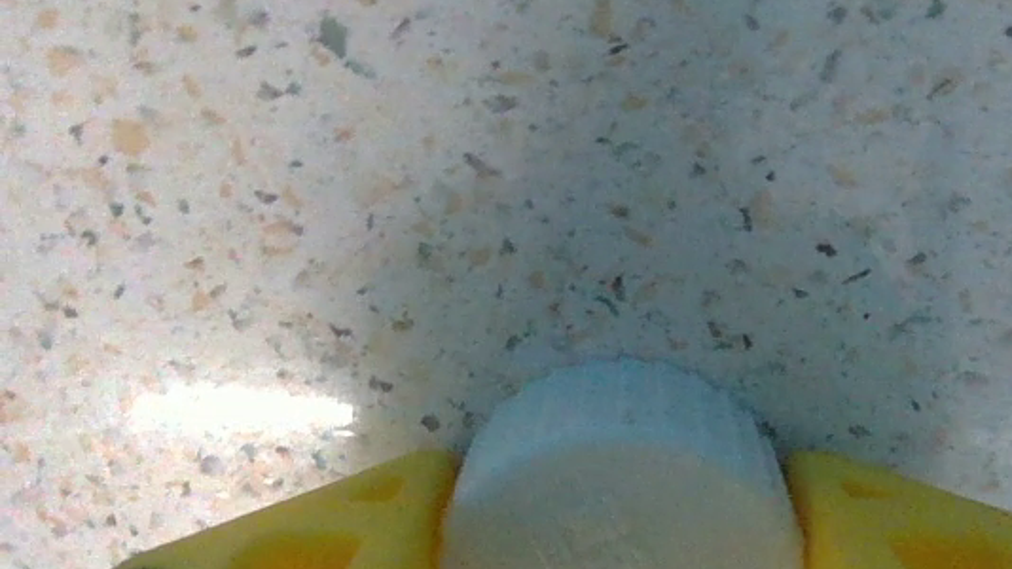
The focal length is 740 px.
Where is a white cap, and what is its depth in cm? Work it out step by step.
Pixel: (620, 530)
Opposite edges: (448, 512), (793, 512)
Span in the image = 793 - 448 = 345 px
Actual span: about 3.7 cm
Depth = focal length * actual span / span in the image = 740 * 3.7 / 345 = 7.9 cm
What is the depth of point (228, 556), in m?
0.068
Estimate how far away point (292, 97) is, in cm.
8.2
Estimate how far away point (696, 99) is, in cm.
8.1
